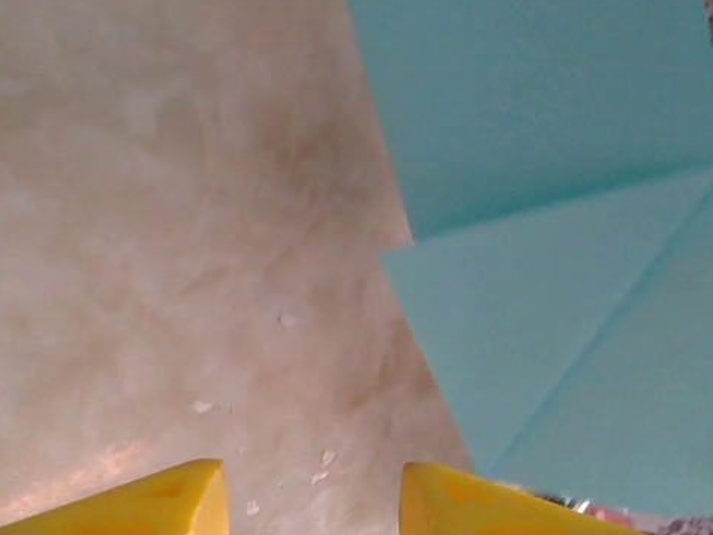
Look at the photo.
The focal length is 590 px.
If you measured straight from the spot at (21,444) to the spot at (405,352) with a ruler, what would you get?
[1] 4.5 centimetres
[2] 2.2 centimetres
[3] 20.0 centimetres
[4] 9.5 centimetres
=> 3
Taking depth into account, what's the distance between the spot at (231,5) and the spot at (614,252)?
[1] 9.1 centimetres
[2] 15.5 centimetres
=> 2
For this image, determine the depth of the spot at (231,5).
[1] 21.3 centimetres
[2] 40.2 centimetres
=> 1
Depth reading at the spot at (26,146)?
[1] 8.3 centimetres
[2] 58.3 centimetres
[3] 15.9 centimetres
[4] 30.4 centimetres
=> 3
How far does the spot at (562,32) lie from the point of view of this shot?
[1] 9.4 centimetres
[2] 15.2 centimetres
[3] 5.8 centimetres
[4] 3.6 centimetres
=> 2
